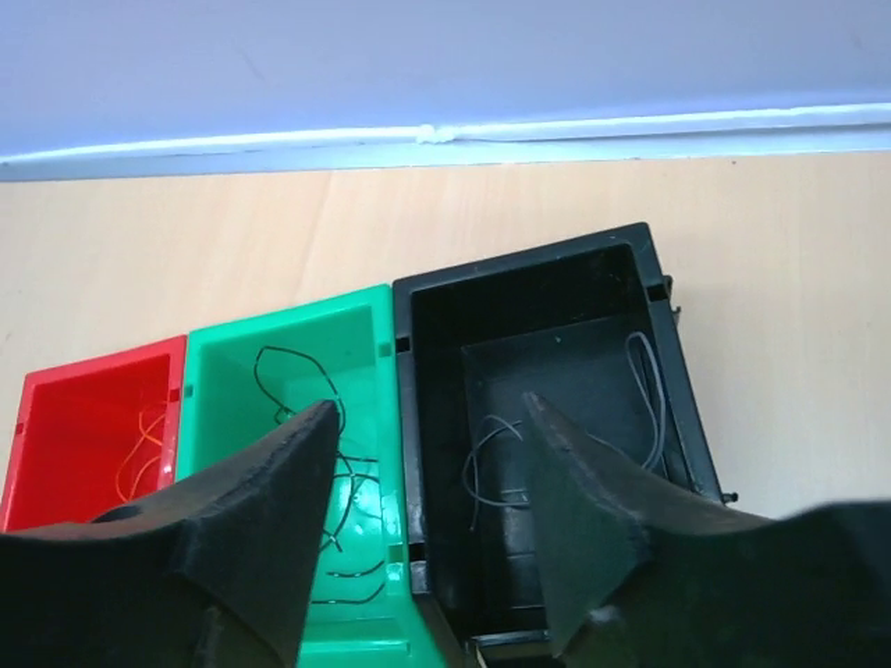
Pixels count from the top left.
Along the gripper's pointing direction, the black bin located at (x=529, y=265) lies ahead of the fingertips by 9.8 centimeters.
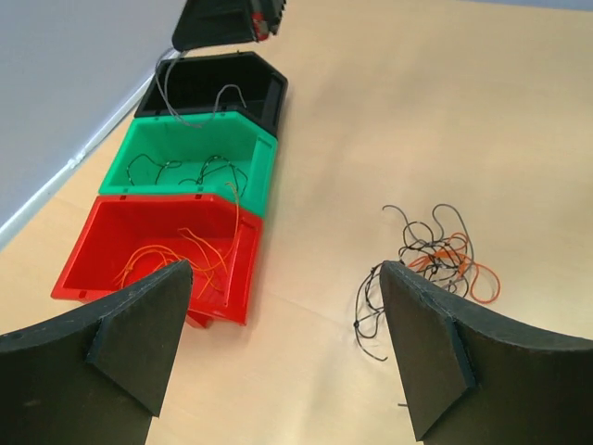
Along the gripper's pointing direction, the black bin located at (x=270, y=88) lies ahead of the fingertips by 37.8 centimeters.
